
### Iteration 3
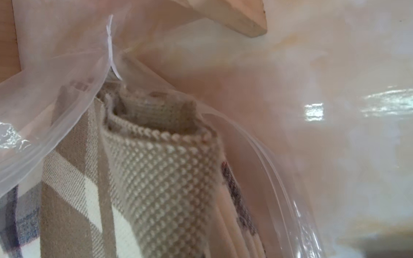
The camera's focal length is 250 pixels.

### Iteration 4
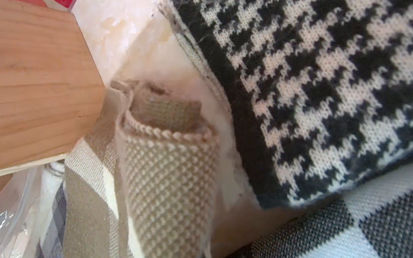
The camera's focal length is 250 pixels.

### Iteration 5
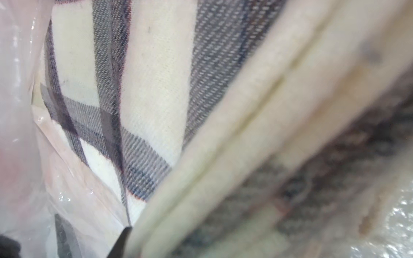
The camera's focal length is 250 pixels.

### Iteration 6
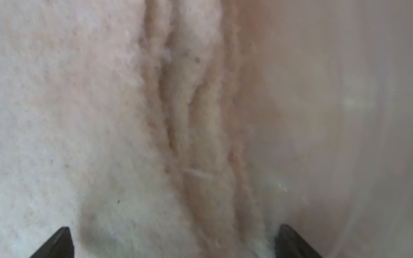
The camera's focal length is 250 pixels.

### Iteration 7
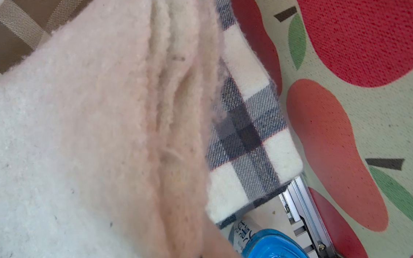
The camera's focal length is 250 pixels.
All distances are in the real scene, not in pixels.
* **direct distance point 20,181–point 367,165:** 33.1 cm
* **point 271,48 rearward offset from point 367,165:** 7.1 cm
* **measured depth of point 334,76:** 27.2 cm
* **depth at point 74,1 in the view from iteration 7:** 28.2 cm
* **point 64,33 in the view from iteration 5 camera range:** 18.1 cm
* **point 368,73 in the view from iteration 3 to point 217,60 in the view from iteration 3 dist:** 10.5 cm
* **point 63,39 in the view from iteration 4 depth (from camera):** 29.0 cm
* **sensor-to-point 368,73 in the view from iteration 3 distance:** 17.5 cm
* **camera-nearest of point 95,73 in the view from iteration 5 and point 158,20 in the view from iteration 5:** point 158,20 in the view from iteration 5
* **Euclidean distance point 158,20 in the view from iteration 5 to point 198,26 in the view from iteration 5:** 2.5 cm
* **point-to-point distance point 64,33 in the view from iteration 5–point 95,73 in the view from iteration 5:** 5.6 cm
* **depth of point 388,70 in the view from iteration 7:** 21.4 cm
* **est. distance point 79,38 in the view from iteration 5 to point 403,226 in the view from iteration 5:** 20.2 cm
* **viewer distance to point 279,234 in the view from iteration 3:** 21.3 cm
